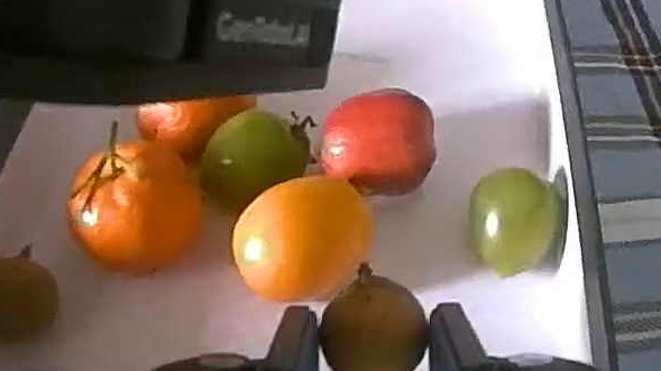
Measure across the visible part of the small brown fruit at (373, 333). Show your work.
Actual size ~ 1.7 cm
Endpoints: (333, 297), (414, 370)
Apparent size = sqrt((414 - 333)**2 + (370 - 297)**2) = 109 px
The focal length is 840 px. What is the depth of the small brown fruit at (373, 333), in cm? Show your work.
Distance = focal length * actual size / apparent size = 840 * 1.7 / 109 = 13.1 cm
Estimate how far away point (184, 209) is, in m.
0.23
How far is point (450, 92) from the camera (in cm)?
28.7
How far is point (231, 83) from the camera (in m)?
0.12
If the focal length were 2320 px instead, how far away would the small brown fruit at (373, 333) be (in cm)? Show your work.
Distance = focal length * actual size / apparent size = 2320 * 1.7 / 109 = 36.2 cm
